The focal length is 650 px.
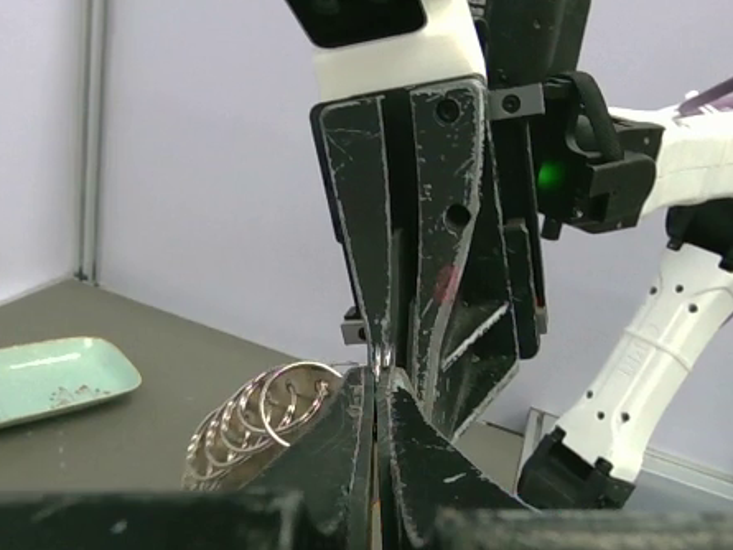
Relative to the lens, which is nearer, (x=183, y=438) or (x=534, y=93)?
(x=534, y=93)

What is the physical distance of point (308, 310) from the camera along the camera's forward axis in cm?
92.8

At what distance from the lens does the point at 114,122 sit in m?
0.956

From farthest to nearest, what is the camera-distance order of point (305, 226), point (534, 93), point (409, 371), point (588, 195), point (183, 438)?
point (305, 226) → point (183, 438) → point (588, 195) → point (534, 93) → point (409, 371)

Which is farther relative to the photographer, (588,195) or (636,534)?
(588,195)

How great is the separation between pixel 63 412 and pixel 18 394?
51 mm

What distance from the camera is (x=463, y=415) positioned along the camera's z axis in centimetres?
20.7

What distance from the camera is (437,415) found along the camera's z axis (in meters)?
0.192

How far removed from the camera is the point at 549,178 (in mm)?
320

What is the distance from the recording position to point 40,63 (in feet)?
2.813

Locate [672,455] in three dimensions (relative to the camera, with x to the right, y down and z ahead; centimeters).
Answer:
(39.9, 23.5, 82.0)

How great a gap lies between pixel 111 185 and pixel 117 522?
1037 millimetres

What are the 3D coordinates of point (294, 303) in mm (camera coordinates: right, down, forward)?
(-105, 42, 935)

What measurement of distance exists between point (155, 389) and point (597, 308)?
0.552 m

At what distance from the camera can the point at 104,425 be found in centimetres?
67.7

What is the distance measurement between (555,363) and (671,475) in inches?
7.73

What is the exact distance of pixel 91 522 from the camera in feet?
0.108

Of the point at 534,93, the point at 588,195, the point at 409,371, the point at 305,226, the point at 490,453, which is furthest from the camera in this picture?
the point at 305,226

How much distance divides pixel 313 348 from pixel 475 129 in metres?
0.770

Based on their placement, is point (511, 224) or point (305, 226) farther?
point (305, 226)

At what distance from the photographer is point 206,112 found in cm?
90.0

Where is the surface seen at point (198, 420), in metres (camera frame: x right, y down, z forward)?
(-0.188, 0.163, 0.715)

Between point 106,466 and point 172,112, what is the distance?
513mm
